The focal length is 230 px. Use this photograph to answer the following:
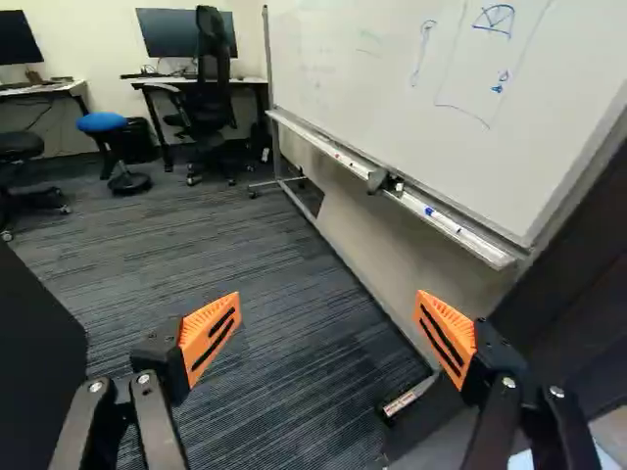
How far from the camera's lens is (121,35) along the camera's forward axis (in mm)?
2031

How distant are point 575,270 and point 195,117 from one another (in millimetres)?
2328

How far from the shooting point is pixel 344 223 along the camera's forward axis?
1.441 m

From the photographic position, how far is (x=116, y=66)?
2.127 meters

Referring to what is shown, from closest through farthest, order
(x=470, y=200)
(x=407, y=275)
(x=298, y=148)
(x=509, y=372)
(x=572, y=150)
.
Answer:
(x=509, y=372) < (x=572, y=150) < (x=470, y=200) < (x=407, y=275) < (x=298, y=148)

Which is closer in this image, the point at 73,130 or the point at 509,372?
the point at 509,372

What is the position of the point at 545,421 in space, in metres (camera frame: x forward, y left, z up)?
(0.094, -0.095, -0.075)

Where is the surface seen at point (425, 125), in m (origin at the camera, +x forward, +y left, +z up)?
(0.657, -0.293, 0.341)

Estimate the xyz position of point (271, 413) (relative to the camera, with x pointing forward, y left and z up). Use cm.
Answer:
(83.4, 18.3, -60.8)

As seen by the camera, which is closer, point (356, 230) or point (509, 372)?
point (509, 372)

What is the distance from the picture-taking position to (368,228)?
1.233 m

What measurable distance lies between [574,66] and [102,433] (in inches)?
27.67

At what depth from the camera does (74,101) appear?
7.068 ft

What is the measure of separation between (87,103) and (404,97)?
3082 millimetres

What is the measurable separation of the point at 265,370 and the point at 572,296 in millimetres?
986

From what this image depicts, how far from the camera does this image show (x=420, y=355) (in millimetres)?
1018

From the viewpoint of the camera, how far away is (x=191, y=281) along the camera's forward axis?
4.232ft

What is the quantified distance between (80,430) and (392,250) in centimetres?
109.8

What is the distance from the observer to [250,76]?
265.9 centimetres

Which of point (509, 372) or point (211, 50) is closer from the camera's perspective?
point (509, 372)

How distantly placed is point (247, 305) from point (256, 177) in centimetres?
157.1

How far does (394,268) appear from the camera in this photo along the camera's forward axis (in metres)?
1.107

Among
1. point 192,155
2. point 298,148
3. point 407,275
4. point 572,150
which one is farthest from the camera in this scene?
point 192,155
